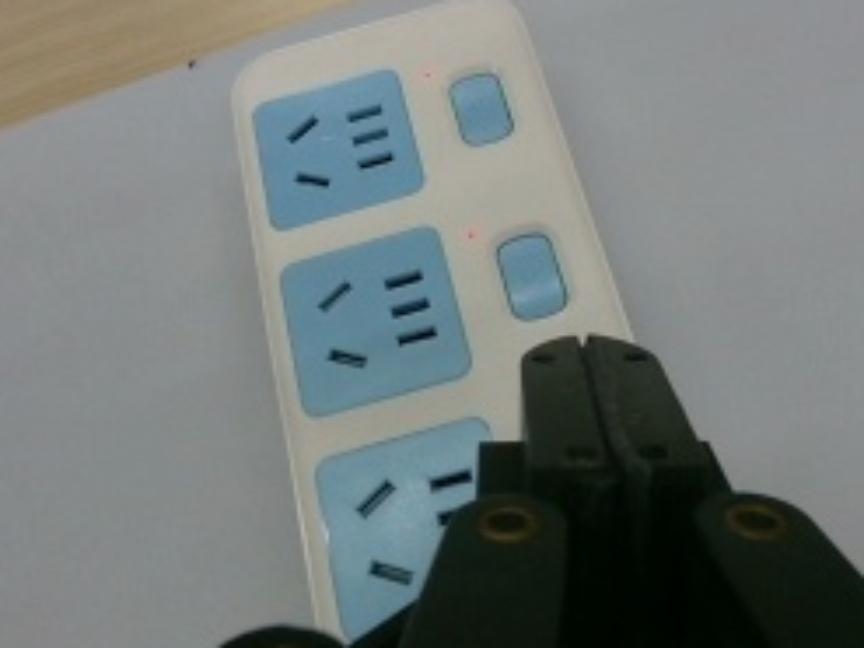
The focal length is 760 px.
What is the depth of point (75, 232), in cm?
19.9
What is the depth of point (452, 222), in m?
0.157
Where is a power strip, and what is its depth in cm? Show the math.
Position in the image: (372, 292)
Opposite edges: (271, 340), (612, 281)
Size in pixels = sqrt((612 - 271)^2 + (340 - 281)^2) = 346 px
Actual size ≈ 6.9 cm
Distance from the camera = focal length * actual size / size in pixels = 760 * 6.9 / 346 = 15.2 cm
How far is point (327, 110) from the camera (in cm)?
16.9
